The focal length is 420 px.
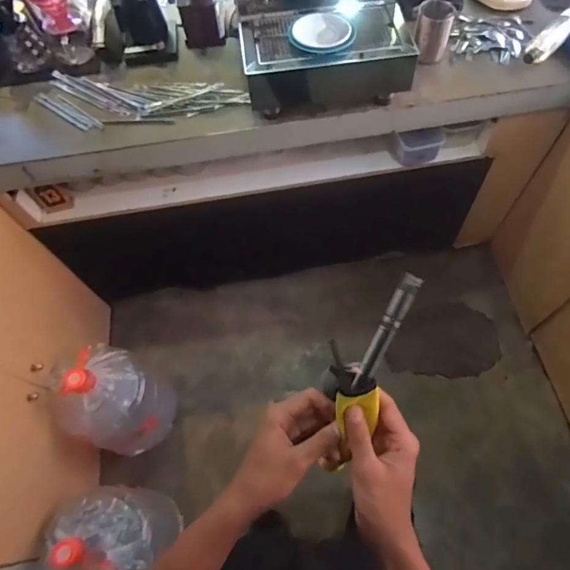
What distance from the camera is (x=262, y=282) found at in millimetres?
1886

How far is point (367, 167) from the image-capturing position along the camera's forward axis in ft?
4.40

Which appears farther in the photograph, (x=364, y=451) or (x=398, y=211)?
(x=398, y=211)

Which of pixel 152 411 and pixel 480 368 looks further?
pixel 480 368

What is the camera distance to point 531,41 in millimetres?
1146

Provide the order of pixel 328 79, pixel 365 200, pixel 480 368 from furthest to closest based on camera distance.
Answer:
pixel 365 200
pixel 480 368
pixel 328 79

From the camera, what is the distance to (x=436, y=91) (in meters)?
1.09

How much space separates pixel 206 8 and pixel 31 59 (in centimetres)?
52.3

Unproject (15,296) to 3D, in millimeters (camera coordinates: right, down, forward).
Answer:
(-765, 31, 1256)

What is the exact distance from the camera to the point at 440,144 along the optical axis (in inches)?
49.62

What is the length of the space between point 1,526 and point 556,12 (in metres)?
2.05

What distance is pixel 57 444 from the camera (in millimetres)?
1364

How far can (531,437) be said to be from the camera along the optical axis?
1.55 metres

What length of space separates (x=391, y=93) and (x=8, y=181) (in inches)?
41.02

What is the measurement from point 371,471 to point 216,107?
39.07 inches

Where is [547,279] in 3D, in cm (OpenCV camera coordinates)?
(94.1, -1.9, 146.8)

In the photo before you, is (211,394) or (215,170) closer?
(215,170)

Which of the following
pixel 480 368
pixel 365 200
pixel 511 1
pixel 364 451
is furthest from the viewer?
pixel 365 200

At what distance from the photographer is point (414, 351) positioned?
5.660ft

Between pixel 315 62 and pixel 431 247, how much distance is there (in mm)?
1149

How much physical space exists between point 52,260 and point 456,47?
1435 mm

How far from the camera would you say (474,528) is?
1474 millimetres

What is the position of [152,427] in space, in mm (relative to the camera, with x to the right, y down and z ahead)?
(-444, 481, 1494)
